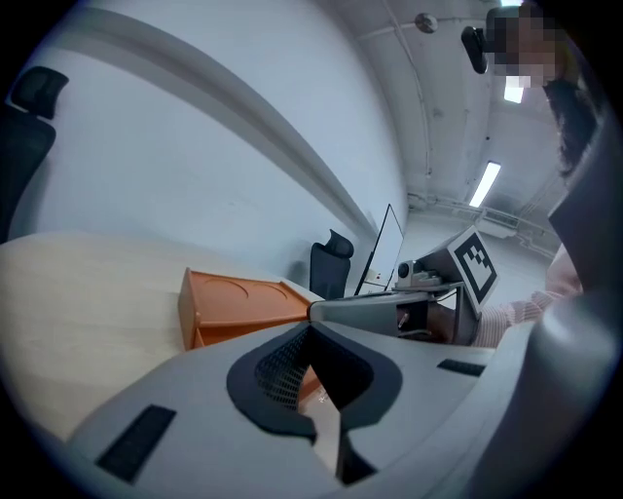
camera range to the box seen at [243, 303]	23 centimetres.
